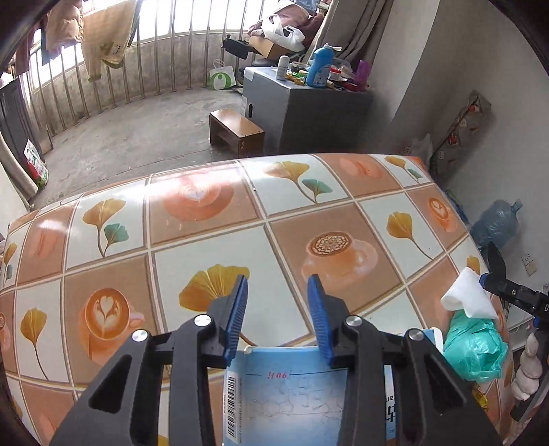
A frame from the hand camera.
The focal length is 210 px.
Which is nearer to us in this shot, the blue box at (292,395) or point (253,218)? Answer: the blue box at (292,395)
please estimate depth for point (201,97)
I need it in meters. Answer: 1.380 meters
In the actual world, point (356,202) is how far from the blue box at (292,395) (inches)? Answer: 7.2 inches
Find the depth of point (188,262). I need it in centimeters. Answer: 14.5 centimeters
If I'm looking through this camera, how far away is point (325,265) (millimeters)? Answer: 161 millimeters
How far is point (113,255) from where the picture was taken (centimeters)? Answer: 13.4 centimeters
